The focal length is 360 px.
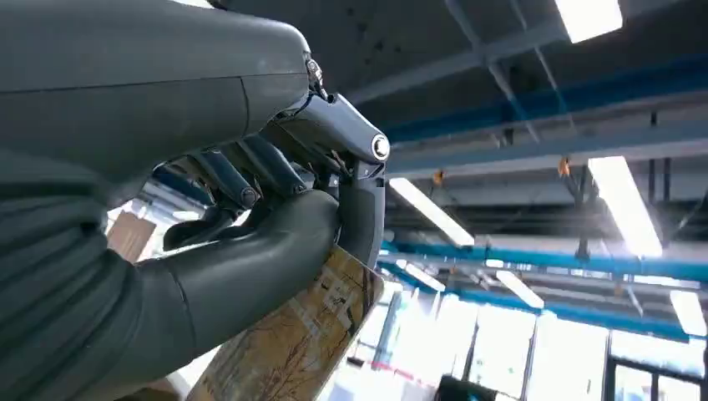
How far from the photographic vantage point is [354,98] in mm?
2834

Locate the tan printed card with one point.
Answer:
(292,342)
